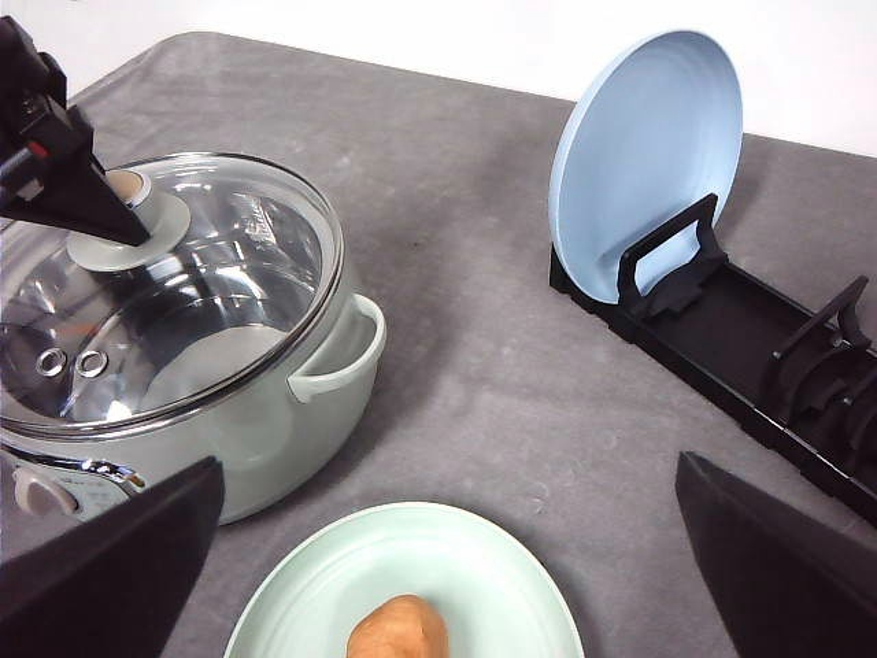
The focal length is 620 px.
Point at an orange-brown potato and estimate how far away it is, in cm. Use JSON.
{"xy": [403, 629], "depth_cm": 32.2}
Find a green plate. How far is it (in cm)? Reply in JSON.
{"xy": [500, 603], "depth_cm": 37.3}
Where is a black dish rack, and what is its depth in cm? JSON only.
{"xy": [792, 376], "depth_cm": 44.6}
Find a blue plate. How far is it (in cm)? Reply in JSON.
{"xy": [652, 136], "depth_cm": 47.9}
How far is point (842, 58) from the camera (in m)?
0.58
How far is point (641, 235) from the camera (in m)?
0.51
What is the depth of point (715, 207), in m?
0.50
